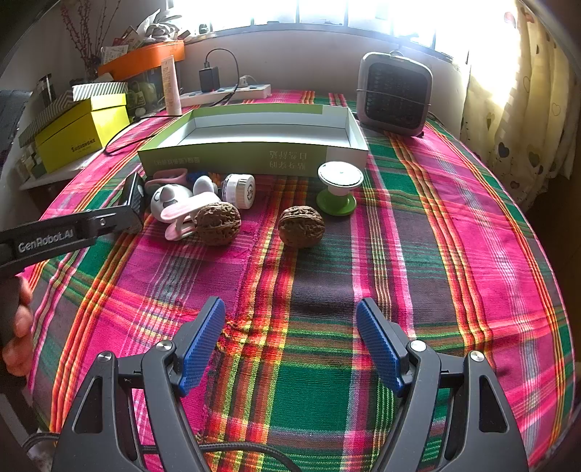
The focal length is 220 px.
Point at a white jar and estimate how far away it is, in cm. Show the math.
Pixel: (240, 190)
Opposite edges: (221, 190), (255, 192)
Size in pixels = sqrt((255 - 221)^2 + (192 - 190)^2) = 34 px
Real size ≈ 2.6 cm
Distance = focal length * real size / size in pixels = 220 * 2.6 / 34 = 16.8 cm
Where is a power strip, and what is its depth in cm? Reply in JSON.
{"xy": [225, 92], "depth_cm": 42.0}
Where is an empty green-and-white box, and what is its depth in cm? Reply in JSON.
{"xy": [236, 159], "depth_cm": 19.5}
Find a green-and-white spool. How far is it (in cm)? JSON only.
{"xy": [340, 185], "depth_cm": 14.7}
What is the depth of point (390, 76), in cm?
23.4
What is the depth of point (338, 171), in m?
0.157
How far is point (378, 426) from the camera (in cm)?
7.6
